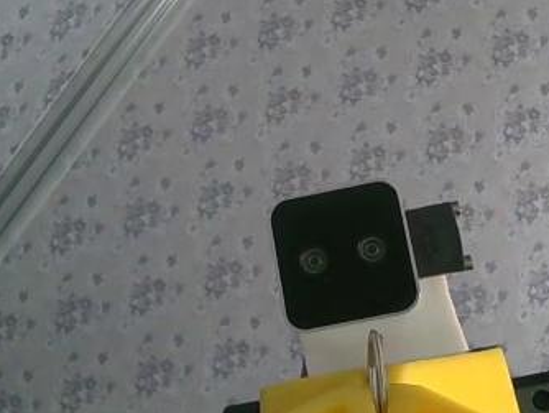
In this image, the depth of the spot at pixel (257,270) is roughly 721 millimetres.
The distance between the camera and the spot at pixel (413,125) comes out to 697 millimetres.
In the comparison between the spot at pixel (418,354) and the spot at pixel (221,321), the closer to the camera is the spot at pixel (418,354).
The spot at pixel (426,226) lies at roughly 206 millimetres from the camera.
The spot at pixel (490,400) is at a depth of 116 millimetres.
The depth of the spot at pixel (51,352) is 761 millimetres.
